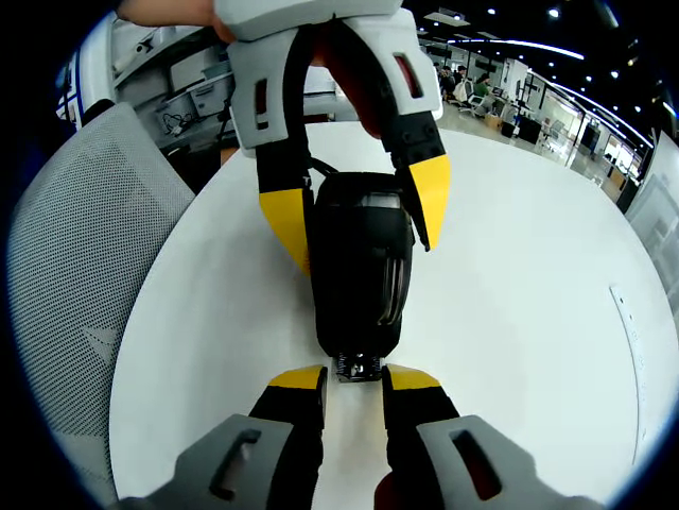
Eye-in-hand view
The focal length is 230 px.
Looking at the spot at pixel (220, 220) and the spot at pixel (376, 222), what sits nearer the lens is the spot at pixel (376, 222).
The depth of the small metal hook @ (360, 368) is 11 centimetres.
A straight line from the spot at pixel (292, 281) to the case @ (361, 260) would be 9 centimetres long.
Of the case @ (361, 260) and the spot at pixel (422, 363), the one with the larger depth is the spot at pixel (422, 363).
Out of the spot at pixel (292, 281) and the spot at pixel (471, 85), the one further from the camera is the spot at pixel (471, 85).
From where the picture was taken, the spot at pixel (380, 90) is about 8 centimetres away.
